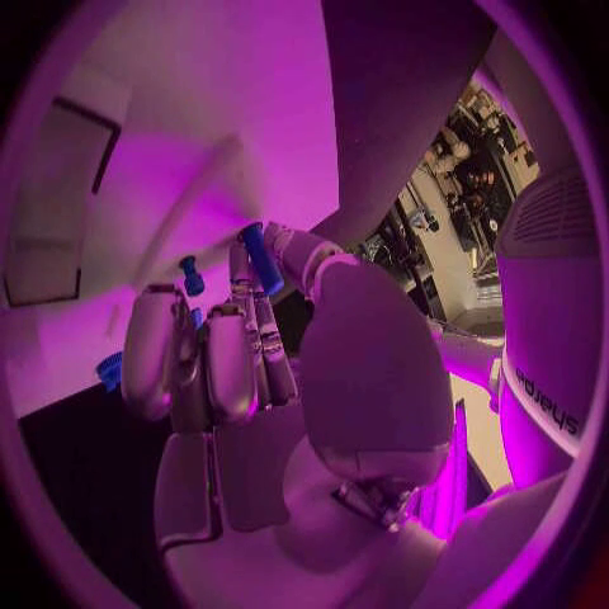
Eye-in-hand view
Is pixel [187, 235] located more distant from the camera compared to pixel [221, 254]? No.
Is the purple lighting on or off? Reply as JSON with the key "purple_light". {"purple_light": "on"}
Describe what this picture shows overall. A wide fisheye view looks past a jointed robotic hand toward a pale surface with a few blue objects near the fingers. Strong purple light tints most of the scene. On the right, a cylindrical robot part stands in front of a cluttered room in the background.
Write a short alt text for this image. Fisheye view of a robotic hand near small blue objects under purple light.
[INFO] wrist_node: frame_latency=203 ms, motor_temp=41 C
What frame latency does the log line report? 203 ms
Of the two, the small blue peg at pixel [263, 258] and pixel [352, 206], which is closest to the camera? The small blue peg at pixel [263, 258] sits closer.
